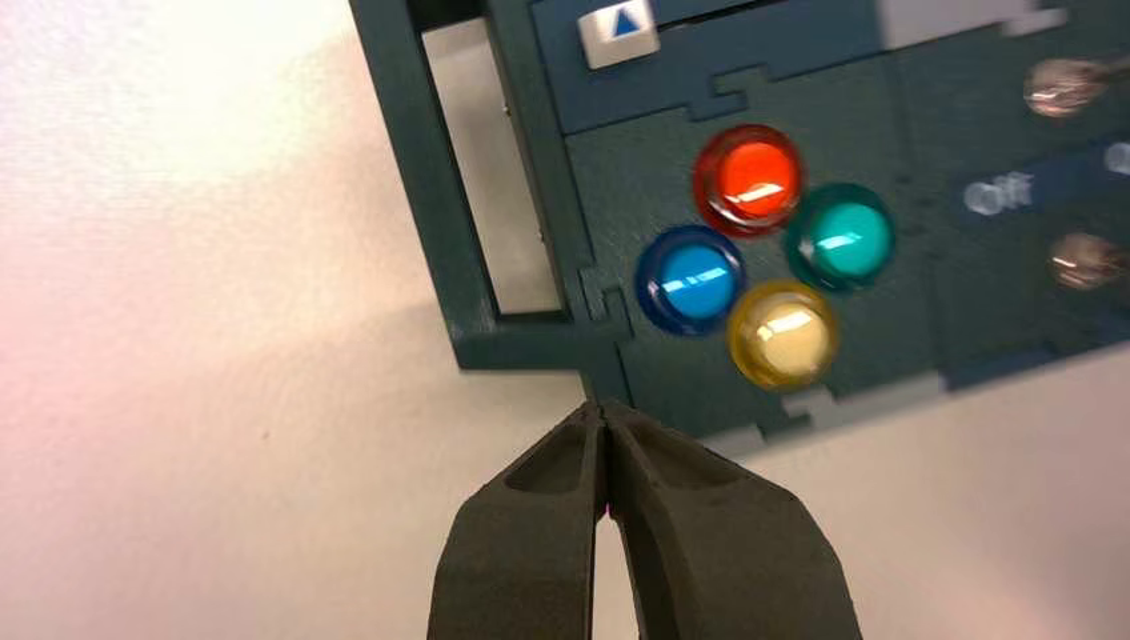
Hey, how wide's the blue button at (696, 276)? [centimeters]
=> 2.1
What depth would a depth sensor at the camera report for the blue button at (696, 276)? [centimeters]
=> 16.3
